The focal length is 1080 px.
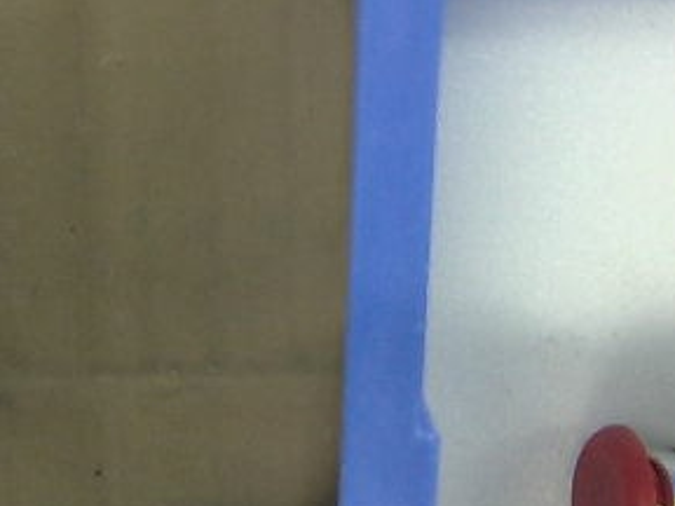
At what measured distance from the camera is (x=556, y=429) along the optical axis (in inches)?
11.45

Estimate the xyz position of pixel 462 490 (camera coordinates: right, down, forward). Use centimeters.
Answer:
(3.2, 6.2, 29.3)

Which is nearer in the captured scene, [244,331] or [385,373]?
[385,373]

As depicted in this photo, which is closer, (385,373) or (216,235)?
(385,373)

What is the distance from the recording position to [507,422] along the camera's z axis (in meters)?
0.289

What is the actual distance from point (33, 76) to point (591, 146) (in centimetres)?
14.1

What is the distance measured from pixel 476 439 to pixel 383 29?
16.3 cm

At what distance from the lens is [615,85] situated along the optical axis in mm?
269

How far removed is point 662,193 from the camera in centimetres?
27.5

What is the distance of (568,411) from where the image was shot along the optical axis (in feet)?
0.950

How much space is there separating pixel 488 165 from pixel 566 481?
87mm

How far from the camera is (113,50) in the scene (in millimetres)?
268

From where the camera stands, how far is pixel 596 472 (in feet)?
0.922

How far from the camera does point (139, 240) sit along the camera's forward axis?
0.921ft

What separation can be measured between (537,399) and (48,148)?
0.142m

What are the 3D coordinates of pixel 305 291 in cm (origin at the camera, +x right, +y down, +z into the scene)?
(-0.9, 1.0, 28.8)

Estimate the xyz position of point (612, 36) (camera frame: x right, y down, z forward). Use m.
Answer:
(0.066, -0.052, 0.265)

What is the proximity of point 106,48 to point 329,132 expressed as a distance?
0.061m

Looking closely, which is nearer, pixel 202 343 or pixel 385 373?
pixel 385 373

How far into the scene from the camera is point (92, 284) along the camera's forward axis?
0.926 feet

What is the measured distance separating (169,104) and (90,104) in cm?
2.0
